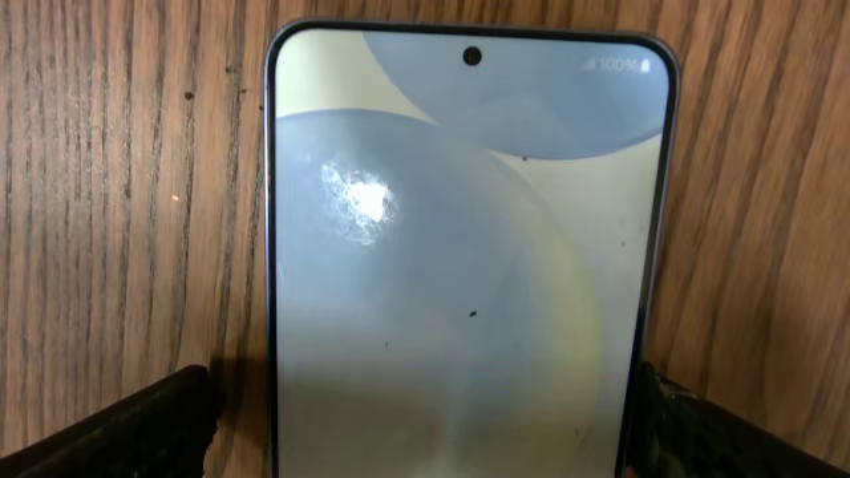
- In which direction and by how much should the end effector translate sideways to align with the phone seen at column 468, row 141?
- 0.009m to the right.
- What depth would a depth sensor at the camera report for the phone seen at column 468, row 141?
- Approx. 0.085m.
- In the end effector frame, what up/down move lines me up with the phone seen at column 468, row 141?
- 0.052m up.
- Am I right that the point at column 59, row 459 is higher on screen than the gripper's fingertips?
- No.
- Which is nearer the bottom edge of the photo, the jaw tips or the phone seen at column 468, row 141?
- The jaw tips.
